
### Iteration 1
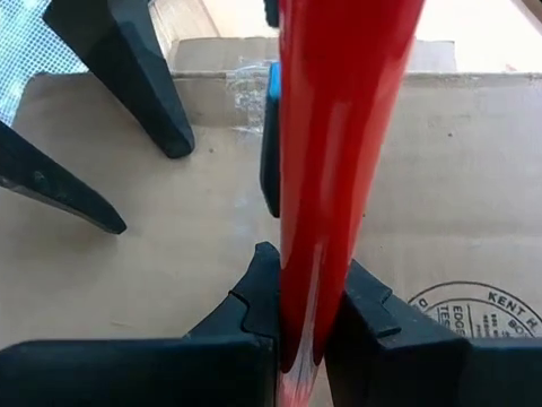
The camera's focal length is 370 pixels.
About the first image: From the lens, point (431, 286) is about 0.142 m away.

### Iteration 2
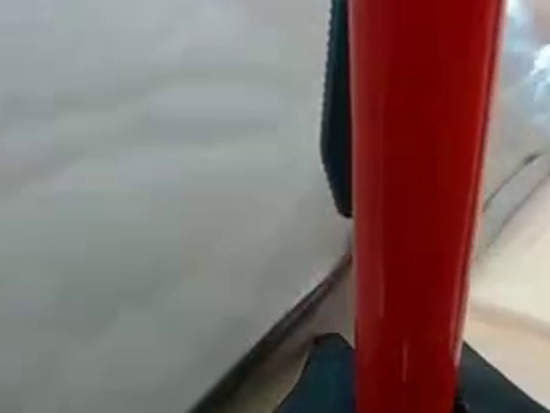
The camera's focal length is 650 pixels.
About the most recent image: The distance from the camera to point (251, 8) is 0.286 m.
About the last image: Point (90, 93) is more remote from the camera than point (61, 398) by 0.053 m.
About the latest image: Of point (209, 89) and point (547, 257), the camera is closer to point (547, 257).
